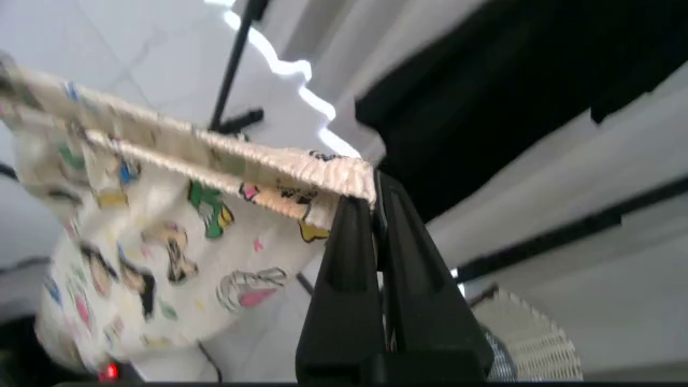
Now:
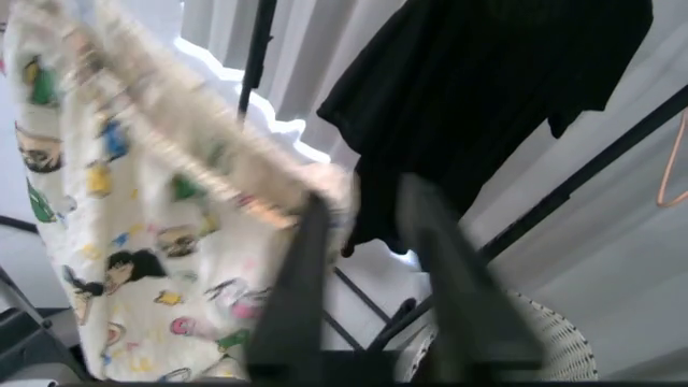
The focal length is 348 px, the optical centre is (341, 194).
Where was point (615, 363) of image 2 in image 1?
[585, 363]
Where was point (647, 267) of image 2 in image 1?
[651, 284]
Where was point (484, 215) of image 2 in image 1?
[490, 201]
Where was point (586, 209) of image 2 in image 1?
hidden
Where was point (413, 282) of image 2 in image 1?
hidden
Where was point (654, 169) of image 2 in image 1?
out of view
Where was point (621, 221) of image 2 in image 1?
[639, 235]
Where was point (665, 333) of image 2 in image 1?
[646, 347]
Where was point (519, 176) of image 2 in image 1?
[540, 168]
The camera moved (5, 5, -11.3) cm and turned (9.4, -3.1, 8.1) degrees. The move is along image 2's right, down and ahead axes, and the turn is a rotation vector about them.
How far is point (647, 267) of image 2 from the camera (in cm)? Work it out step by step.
In image 1: (651, 284)
Lens distortion: too large to triangulate
Depth ~ 83.1 cm
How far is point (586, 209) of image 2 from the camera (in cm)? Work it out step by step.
In image 1: hidden, so can't triangulate
Depth ~ 87.4 cm
